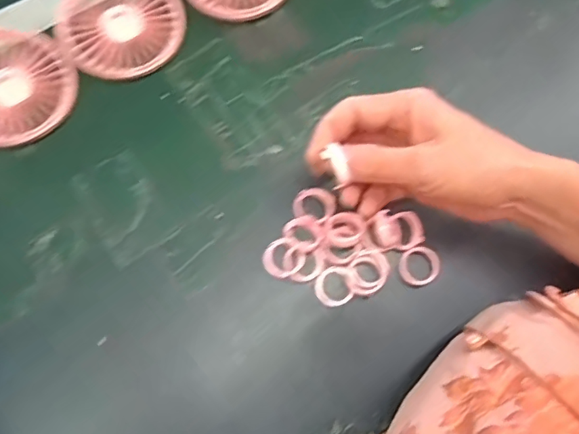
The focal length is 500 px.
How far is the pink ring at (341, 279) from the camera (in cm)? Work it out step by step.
Edges: (334, 266), (334, 307)
Actual size ≈ 3.0 cm
Size in pixels = 307 − 266 = 41 px
Depth = focal length × actual size / size in pixels = 500 × 3.0 / 41 = 36.6 cm
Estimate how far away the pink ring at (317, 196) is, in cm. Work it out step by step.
Edges: (292, 203), (336, 203)
Actual size ≈ 3.3 cm
Size in pixels = 336 − 292 = 44 px
Depth = focal length × actual size / size in pixels = 500 × 3.3 / 44 = 37.5 cm
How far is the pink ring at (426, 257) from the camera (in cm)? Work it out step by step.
Edges: (397, 266), (440, 266)
Actual size ≈ 3.1 cm
Size in pixels = 440 − 397 = 43 px
Depth = focal length × actual size / size in pixels = 500 × 3.1 / 43 = 36.0 cm
